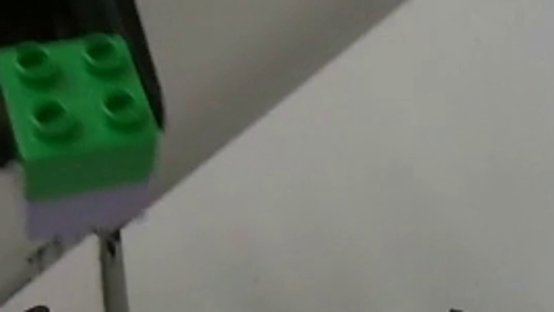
Where the purple lego located at <71, 215> currently is, that's where the green lego located at <77, 102> should go; what's the move in the camera's left/right, up/down and forward/back directions?
Options: 5 millimetres left, 26 millimetres up, 14 millimetres forward | 5 millimetres left, 26 millimetres down, 14 millimetres forward
5 millimetres left, 26 millimetres down, 14 millimetres forward
Is the width of the green lego located at <77, 102> greater than 20 millimetres?
Options: No | Yes
Yes
